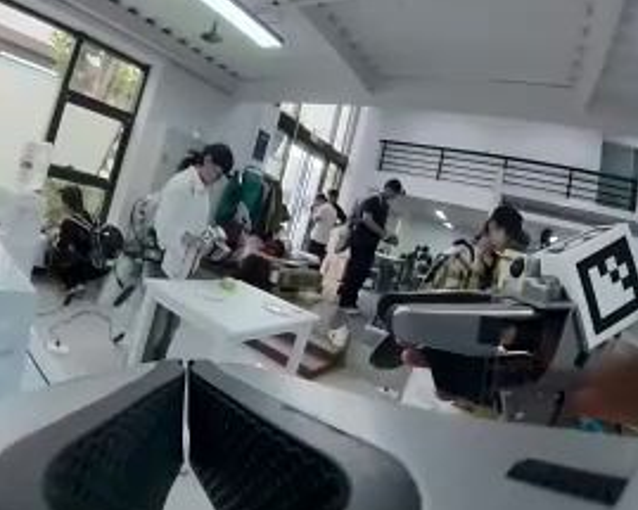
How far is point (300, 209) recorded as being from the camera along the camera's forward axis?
5.761 meters

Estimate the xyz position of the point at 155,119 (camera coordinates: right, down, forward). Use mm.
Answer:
(-1789, -1530, 3552)

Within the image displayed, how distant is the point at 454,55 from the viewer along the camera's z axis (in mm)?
2918

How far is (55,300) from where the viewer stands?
2.494 meters

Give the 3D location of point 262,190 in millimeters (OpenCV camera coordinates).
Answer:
(-772, -893, 4995)

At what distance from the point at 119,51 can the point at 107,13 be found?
60.8 centimetres

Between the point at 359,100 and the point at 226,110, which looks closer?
the point at 359,100

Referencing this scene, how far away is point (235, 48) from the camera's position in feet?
11.389

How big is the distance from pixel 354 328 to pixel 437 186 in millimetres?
3172

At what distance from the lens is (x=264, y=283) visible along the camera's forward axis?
4.621m

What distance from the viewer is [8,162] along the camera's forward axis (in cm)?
250.1

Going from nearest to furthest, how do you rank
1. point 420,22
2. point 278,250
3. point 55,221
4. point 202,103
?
point 420,22 < point 55,221 < point 202,103 < point 278,250

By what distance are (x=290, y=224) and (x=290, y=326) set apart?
398.1 cm

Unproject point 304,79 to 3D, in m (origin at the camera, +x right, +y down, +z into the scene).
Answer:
(-0.071, -2.009, 3.917)

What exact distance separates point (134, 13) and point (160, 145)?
4.815 feet

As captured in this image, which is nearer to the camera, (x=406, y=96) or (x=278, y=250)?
(x=406, y=96)

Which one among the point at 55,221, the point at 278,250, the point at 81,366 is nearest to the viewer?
the point at 81,366

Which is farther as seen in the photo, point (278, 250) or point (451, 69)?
point (278, 250)

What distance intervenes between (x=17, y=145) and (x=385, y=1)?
11.697 feet

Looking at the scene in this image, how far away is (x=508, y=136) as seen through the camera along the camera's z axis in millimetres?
5821

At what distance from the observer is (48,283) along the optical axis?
106.48 inches

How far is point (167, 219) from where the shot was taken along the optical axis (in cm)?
185.1

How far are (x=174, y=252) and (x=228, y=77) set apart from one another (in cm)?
326.0
